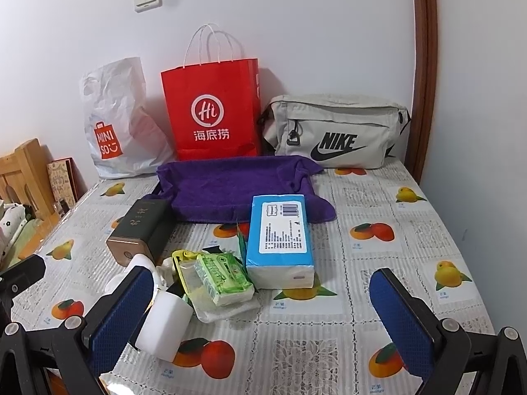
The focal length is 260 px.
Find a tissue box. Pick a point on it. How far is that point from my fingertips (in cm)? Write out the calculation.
Where the fingertips would meet: at (264, 265), depth: about 12.9 cm
Tissue box: at (278, 260), depth: about 32.2 cm
Forward = object depth - fingertip depth = 32.2 - 12.9 = 19.3 cm
Right of the fingertips: about 2.0 cm
Down from the fingertips: about 4.7 cm
Total distance = sqrt(forward^2 + right^2 + down^2) = sqrt(19.3^2 + 2.0^2 + 4.7^2) = 20.0 cm
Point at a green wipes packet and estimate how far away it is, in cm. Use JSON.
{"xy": [223, 275], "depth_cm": 29.9}
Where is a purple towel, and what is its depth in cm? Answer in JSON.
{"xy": [216, 189], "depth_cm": 57.6}
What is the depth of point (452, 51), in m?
0.45
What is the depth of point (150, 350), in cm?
23.3
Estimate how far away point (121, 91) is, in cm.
52.2
